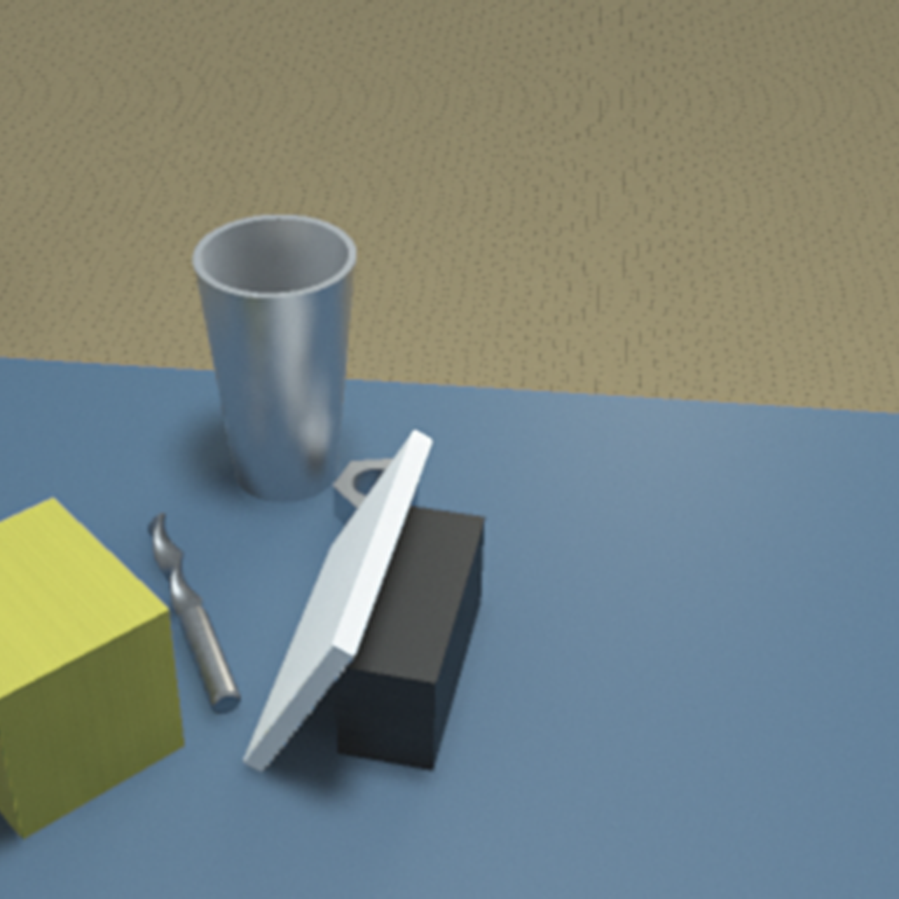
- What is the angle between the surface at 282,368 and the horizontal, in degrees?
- 85 deg
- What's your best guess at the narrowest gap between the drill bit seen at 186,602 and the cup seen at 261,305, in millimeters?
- 41 mm
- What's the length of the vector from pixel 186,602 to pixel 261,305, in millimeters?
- 123 mm
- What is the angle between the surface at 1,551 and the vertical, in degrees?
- 90 deg
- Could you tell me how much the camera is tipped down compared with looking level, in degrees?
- 37 deg
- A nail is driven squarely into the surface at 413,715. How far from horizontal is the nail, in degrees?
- 0 deg
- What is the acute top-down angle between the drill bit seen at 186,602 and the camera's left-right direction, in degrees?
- 68 deg
